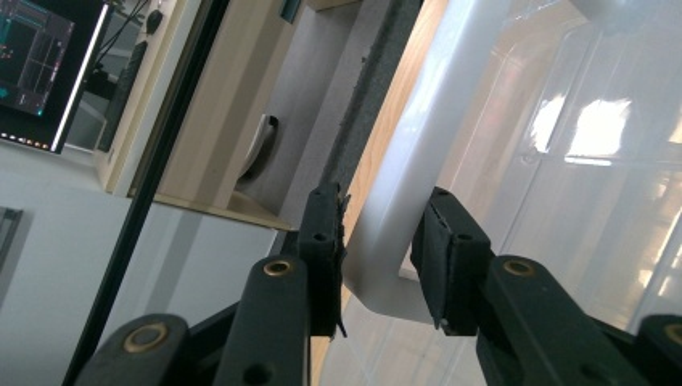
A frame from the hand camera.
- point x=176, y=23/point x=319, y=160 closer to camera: point x=176, y=23
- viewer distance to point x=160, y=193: 1.23 metres
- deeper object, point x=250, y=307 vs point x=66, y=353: point x=66, y=353
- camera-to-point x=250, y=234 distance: 1.46 metres
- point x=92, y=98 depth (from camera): 1.66 metres
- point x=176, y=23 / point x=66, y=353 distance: 1.15 metres
